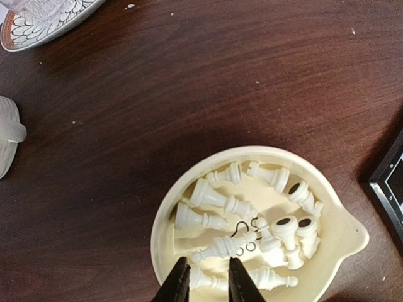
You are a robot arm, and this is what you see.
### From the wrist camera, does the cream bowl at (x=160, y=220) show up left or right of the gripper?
left

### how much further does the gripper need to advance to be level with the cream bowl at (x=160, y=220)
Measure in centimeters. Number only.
3.3

